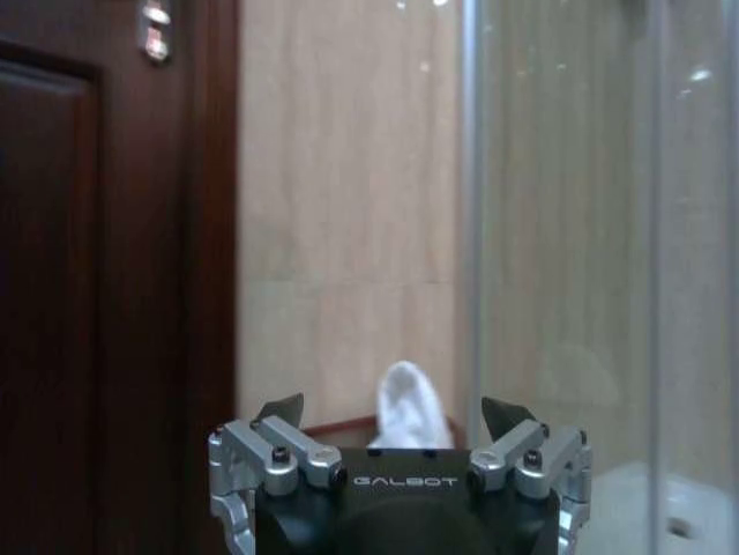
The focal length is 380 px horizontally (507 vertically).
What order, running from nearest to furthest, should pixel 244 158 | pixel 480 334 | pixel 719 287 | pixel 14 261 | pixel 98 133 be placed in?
pixel 14 261 → pixel 98 133 → pixel 244 158 → pixel 480 334 → pixel 719 287

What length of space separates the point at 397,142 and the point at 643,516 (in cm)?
97.7

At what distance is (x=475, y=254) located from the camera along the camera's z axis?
870 mm

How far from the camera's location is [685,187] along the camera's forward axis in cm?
112.0

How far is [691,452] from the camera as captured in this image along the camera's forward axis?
108.0cm

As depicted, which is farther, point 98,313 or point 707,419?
point 707,419

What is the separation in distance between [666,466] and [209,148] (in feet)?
4.509

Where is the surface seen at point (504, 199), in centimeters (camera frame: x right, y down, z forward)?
(30.2, -14.7, 88.0)

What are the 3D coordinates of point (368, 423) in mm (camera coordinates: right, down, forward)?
(-11, 198, 711)

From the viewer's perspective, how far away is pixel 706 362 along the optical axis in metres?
1.064

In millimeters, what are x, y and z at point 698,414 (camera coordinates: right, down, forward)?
(924, 280, 1072)

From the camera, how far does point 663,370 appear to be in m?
1.141

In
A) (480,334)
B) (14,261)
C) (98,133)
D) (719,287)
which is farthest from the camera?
(719,287)

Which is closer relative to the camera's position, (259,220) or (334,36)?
(259,220)

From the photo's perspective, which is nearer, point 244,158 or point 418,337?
point 244,158

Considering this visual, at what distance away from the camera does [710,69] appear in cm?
108.8

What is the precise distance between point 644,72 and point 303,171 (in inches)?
46.78

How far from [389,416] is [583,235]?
834 millimetres

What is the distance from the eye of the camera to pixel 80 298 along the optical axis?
20.64 inches

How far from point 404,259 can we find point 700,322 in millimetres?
917

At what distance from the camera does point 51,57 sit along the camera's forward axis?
0.496 m

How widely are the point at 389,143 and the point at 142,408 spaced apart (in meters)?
0.584

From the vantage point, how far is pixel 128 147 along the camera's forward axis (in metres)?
0.553
